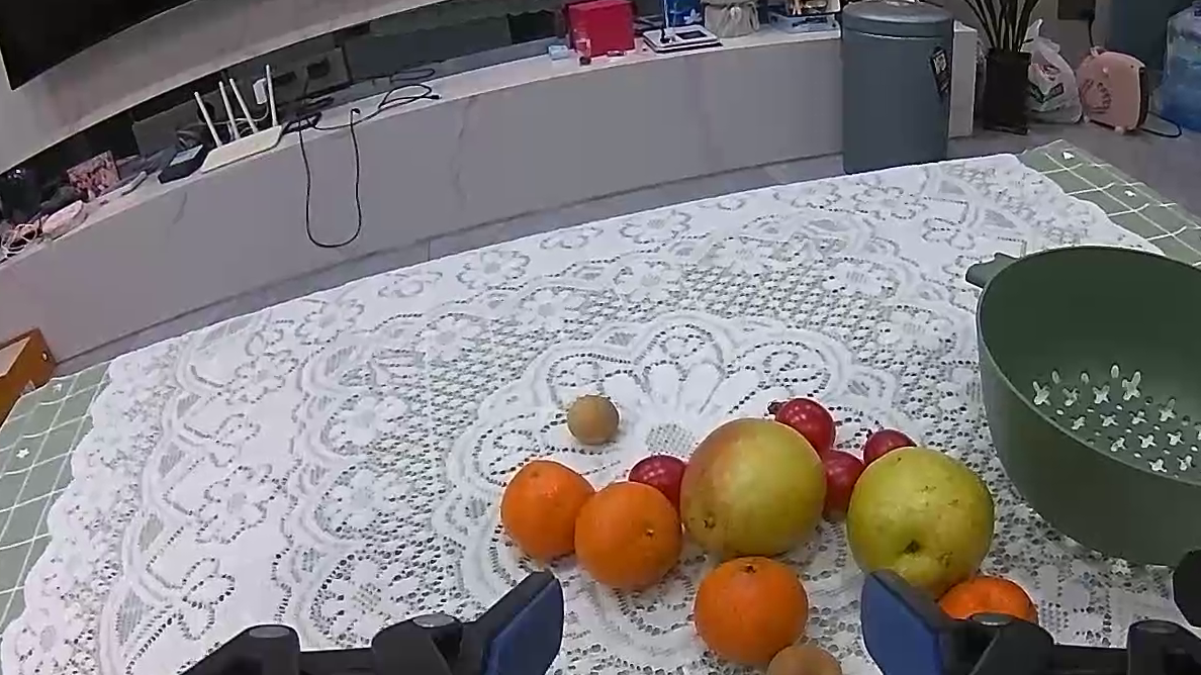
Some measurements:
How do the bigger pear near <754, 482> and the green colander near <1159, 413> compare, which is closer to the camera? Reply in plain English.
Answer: The bigger pear is closer to the camera.
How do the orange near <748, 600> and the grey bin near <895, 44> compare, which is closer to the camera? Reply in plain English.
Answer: The orange is closer to the camera.
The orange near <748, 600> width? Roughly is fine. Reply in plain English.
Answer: The orange near <748, 600>: about 0.04m.
